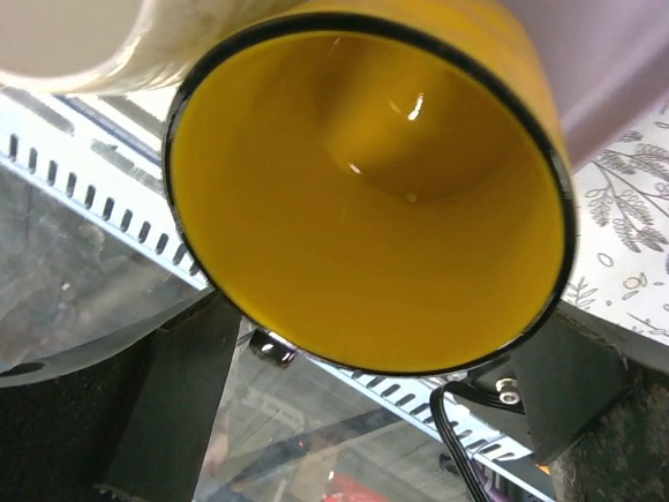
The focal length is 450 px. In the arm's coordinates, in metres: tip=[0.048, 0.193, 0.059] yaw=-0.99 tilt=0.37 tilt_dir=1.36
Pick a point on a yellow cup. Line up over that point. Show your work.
Yellow cup: pixel (367, 172)
Going straight down, the gripper lands at: (405, 204)
Gap right in the picture ≈ -0.012 m
Gap up in the picture ≈ 0.022 m
Picture right, in the arm's axes = (cos(yaw), sin(yaw)) = (cos(-0.99), sin(-0.99)) = (0.549, -0.836)
Picture up, in the arm's axes = (-sin(yaw), cos(yaw)) = (0.836, 0.549)
Move = gap right * picture right + gap up * picture up = -0.012 * (0.549, -0.836) + 0.022 * (0.836, 0.549) = (0.012, 0.022) m
Goal = tip + move = (0.048, 0.193) + (0.012, 0.022) = (0.060, 0.215) m
Distance to move = sqrt(0.012^2 + 0.022^2) = 0.025 m
Lined up before moving (within 0.02 m)? 0.025 >= 0.02, so no
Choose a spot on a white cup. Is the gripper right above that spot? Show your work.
White cup: pixel (98, 20)
Going straight down, the gripper lands at: (405, 204)
Gap right in the picture ≈ -0.053 m
Gap up in the picture ≈ 0.083 m
Picture right, in the arm's axes = (cos(yaw), sin(yaw)) = (cos(-0.99), sin(-0.99)) = (0.549, -0.836)
Picture up, in the arm's axes = (-sin(yaw), cos(yaw)) = (0.836, 0.549)
Move = gap right * picture right + gap up * picture up = -0.053 * (0.549, -0.836) + 0.083 * (0.836, 0.549) = (0.040, 0.090) m
Goal = tip + move = (0.048, 0.193) + (0.040, 0.090) = (0.088, 0.283) m
Distance to move = sqrt(0.040^2 + 0.090^2) = 0.098 m
Lined up (within 0.02 m)? 0.098 >= 0.02, so no
